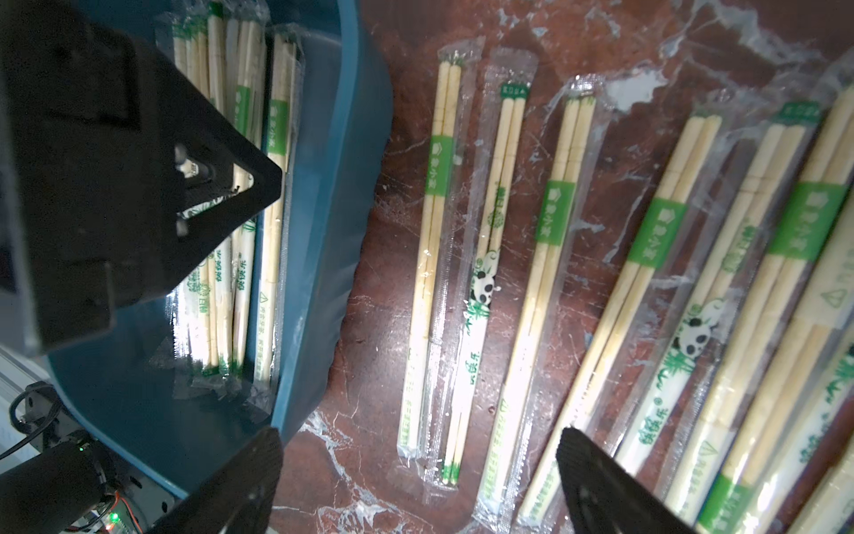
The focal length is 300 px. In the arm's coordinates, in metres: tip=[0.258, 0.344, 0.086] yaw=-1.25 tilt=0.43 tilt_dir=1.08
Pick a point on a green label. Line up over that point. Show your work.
Green label: pixel (659, 227)
Where the gripper would land: (459, 347)
Error right in the image ≈ 0.084 m
Error up in the image ≈ 0.062 m
Image right, in the arm's axes = (cos(yaw), sin(yaw)) = (cos(-1.25), sin(-1.25)) = (0.315, -0.949)
Image up, in the arm's axes = (-sin(yaw), cos(yaw)) = (0.949, 0.315)
Move = error right · image right + error up · image up = 0.084 · (0.315, -0.949) + 0.062 · (0.949, 0.315) = (0.085, -0.060) m
Target = tip + move = (0.258, 0.344) + (0.085, -0.060) = (0.343, 0.284) m
Length of the move = √(0.085² + (-0.060)²) = 0.104 m
Lined up already (within 0.02 m)? 0.104 ≥ 0.02, so no
